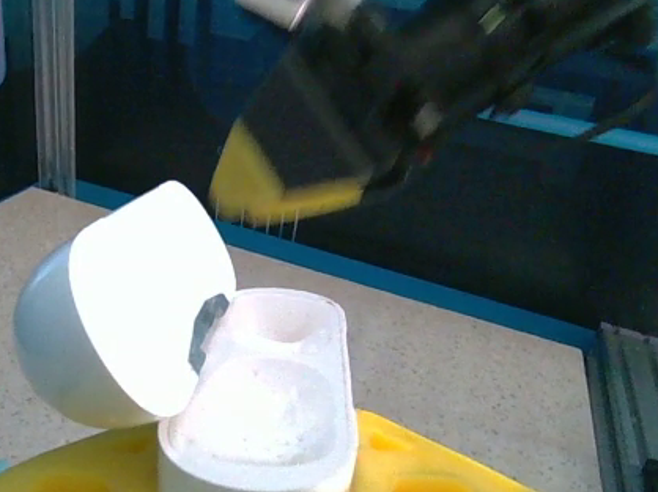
Question: What is the distance between the camera and the lid in centimetres?
Answer: 6.2

Question: Can the hand, opened 5 centimetres, get around the lid?
Answer: yes

